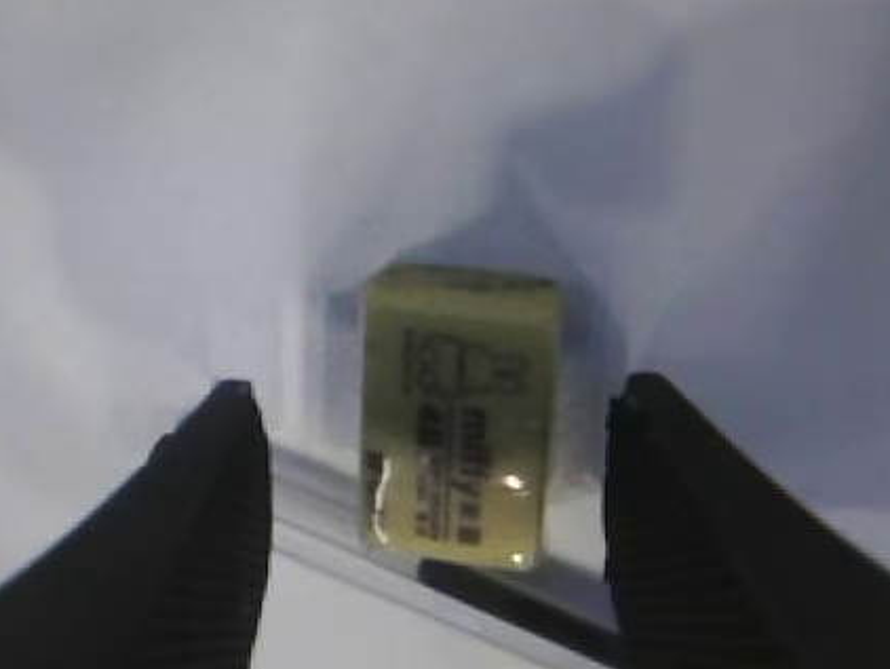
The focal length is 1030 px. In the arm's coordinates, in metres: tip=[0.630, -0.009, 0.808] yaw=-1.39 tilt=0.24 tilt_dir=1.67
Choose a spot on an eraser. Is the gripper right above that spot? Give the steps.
Eraser: pixel (460, 418)
Going straight down, the gripper lands at: (429, 406)
Offset right in the image ≈ 0.004 m
Offset up in the image ≈ 0.002 m
Image right, in the arm's axes = (cos(yaw), sin(yaw)) = (cos(-1.39), sin(-1.39)) = (0.180, -0.984)
Image up, in the arm's axes = (-sin(yaw), cos(yaw)) = (0.984, 0.180)
Move = offset right * image right + offset up * image up = 0.004 * (0.180, -0.984) + 0.002 * (0.984, 0.180) = (0.003, -0.004) m
Target = tip + move = (0.630, -0.009) + (0.003, -0.004) = (0.633, -0.013) m
Distance to move = sqrt(0.003^2 + (-0.004)^2) = 0.005 m
Lined up (within 0.02 m)? 0.005 < 0.02, so yes
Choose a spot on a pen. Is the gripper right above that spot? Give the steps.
Pen: pixel (498, 591)
Going straight down, the gripper lands at: (429, 406)
Offset right in the image ≈ 0.009 m
Offset up in the image ≈ -0.029 m
Image right, in the arm's axes = (cos(yaw), sin(yaw)) = (cos(-1.39), sin(-1.39)) = (0.180, -0.984)
Image up, in the arm's axes = (-sin(yaw), cos(yaw)) = (0.984, 0.180)
Move = offset right * image right + offset up * image up = 0.009 * (0.180, -0.984) + (-0.029) * (0.984, 0.180) = (-0.027, -0.014) m
Target = tip + move = (0.630, -0.009) + (-0.027, -0.014) = (0.603, -0.023) m
Distance to move = sqrt((-0.027)^2 + (-0.014)^2) = 0.030 m
Lined up (within 0.02 m)? 0.030 >= 0.02, so no
